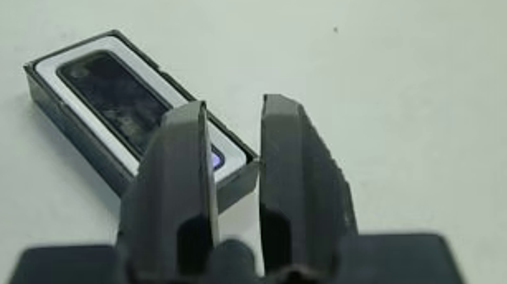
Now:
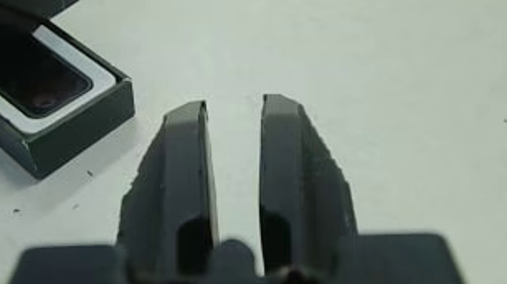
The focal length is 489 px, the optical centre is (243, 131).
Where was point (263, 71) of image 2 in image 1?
[375, 156]
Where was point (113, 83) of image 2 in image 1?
[241, 162]
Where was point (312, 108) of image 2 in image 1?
[426, 202]
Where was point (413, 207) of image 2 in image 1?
out of view
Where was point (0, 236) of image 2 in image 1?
out of view
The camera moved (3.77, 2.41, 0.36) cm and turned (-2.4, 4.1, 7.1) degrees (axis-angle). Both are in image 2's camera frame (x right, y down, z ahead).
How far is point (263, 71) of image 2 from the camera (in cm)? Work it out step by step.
Same point in image 1: (375, 156)
Lens distortion: small
Without the rotation = (375, 156) rotated by (2.4, -4.1, -7.1) degrees = (339, 121)
Parallax in x = 339 - 263 = 76 px
Pixels from centre = 339 - 243 = 96 px
Depth = (focal length * move right - pixels from centre * move ahead) / parallax = (489 * 3.77 - 96 * 0.36) / 76 = (1843.53 - 34.56) / 76 = 1808.97 / 76 = 23.8 cm
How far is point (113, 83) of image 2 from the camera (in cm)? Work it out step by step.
Same point in image 1: (241, 162)
Lens distortion: small
Without the rotation = (241, 162) rotated by (2.4, -4.1, -7.1) degrees = (209, 144)
Parallax in x = 209 - 113 = 96 px
Pixels from centre = 209 - 243 = -34 px
Depth = (focal length * move right - pixels from centre * move ahead) / parallax = (489 * 3.77 - (-34) * 0.36) / 96 = (1843.53 - (-12.24)) / 96 = 1855.77 / 96 = 19.3 cm
